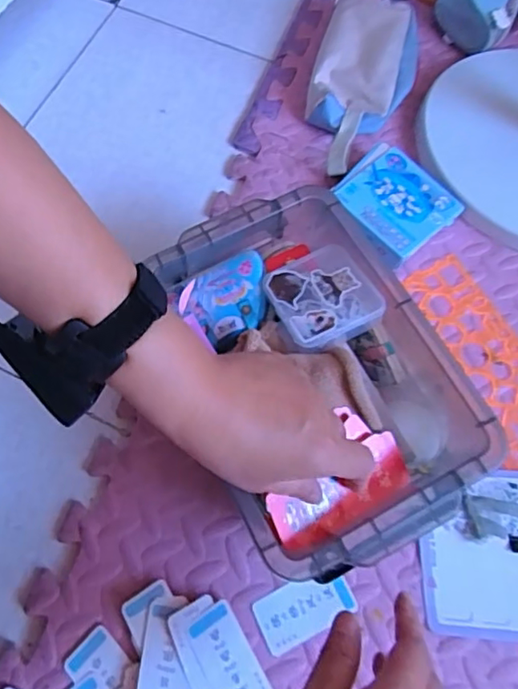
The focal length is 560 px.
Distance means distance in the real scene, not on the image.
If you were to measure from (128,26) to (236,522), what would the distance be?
637 mm

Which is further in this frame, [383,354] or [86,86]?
[86,86]

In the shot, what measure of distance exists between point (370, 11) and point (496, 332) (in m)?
0.42

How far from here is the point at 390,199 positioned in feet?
2.02

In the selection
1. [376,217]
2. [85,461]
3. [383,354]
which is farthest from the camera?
[376,217]

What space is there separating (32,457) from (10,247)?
0.33 metres

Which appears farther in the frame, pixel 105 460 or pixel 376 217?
pixel 376 217

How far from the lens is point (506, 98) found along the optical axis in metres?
0.69

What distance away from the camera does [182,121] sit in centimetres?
65.5

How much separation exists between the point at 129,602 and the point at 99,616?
0.03 meters

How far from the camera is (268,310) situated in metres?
0.47

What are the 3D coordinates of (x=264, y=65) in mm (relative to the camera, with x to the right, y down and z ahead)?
(6, -375, 702)

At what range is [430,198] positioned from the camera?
0.62 meters

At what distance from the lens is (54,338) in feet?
0.91

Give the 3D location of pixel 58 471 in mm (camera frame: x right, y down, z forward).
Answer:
(-187, 111, 520)

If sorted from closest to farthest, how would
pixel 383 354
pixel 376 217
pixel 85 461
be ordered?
pixel 383 354
pixel 85 461
pixel 376 217

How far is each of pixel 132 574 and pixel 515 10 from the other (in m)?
0.76

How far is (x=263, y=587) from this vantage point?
51.3cm

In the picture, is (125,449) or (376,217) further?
(376,217)

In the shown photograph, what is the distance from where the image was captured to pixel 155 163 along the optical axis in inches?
25.03

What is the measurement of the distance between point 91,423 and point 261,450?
261mm

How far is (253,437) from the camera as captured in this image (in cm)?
33.1

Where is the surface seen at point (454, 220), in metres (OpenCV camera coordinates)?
(0.209, -0.143, 0.636)
